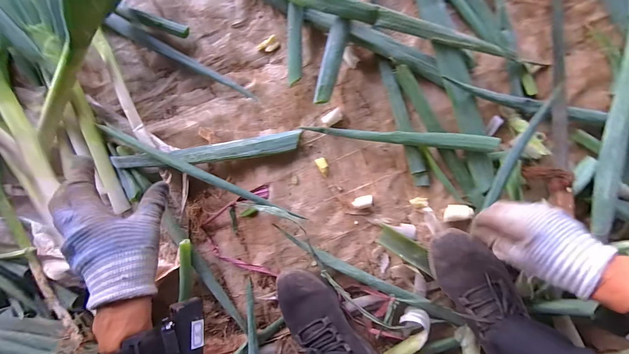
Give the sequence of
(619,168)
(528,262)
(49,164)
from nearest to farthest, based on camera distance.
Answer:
(528,262) → (619,168) → (49,164)

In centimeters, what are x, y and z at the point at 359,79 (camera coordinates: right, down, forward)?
(7.3, -15.9, 44.3)

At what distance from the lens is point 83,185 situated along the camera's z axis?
0.25m

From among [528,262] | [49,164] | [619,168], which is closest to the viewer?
[528,262]

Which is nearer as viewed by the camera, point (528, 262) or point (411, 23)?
point (528, 262)

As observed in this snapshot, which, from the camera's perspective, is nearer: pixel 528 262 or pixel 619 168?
pixel 528 262

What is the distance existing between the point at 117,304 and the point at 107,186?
1.041 ft

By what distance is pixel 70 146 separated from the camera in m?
0.47

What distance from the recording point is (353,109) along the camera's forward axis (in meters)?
0.45

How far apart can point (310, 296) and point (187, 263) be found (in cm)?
21.8

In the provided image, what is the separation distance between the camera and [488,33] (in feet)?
1.33

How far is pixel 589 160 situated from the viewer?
1.354 feet

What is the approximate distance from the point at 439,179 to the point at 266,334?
1.313ft

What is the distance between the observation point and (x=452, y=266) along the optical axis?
1.331 ft

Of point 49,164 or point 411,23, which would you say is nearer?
point 411,23

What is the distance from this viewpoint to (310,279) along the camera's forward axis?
1.462 feet

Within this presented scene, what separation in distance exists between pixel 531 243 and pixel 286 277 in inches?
12.84

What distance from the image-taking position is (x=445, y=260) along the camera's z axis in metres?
0.41

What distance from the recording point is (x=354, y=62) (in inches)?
16.96

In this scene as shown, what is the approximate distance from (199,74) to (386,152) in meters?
0.34

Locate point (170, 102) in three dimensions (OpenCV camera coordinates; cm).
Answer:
(-25.4, -13.1, 47.7)

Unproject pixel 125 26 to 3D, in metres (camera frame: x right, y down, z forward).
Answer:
(-0.325, -0.259, 0.467)

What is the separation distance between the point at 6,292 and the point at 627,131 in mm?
1025
